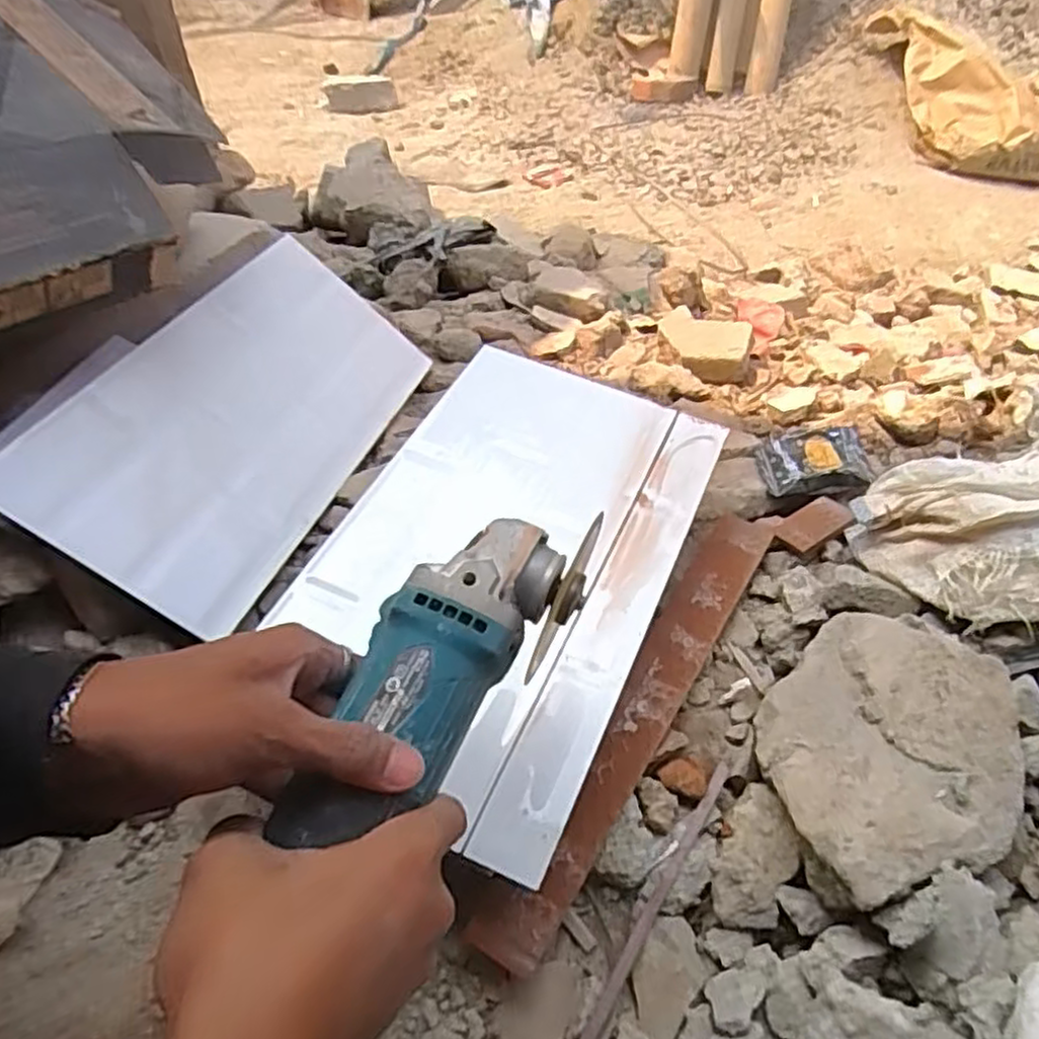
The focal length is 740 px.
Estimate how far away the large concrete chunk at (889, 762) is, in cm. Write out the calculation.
Edge pixels: (867, 613), (867, 911)
Physical size ~ 21.4 cm
Size in pixels = 911 - 613 = 298 px
Depth = focal length * physical size / size in pixels = 740 * 21.4 / 298 = 53.1 cm
